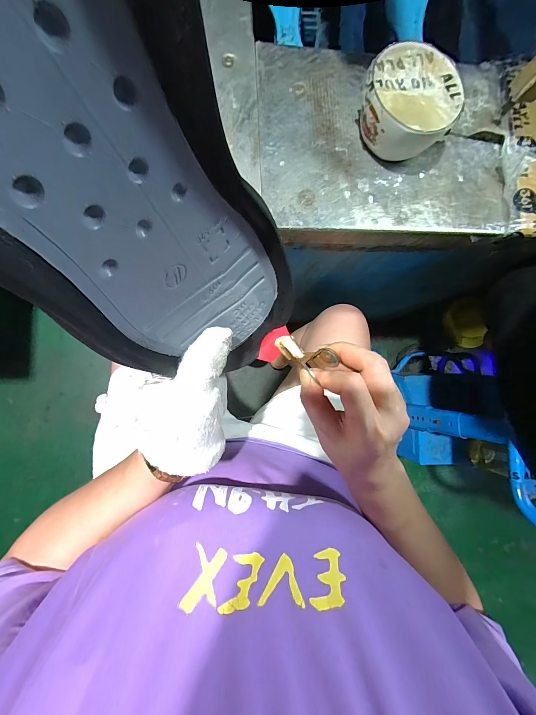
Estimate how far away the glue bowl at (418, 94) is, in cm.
35.2
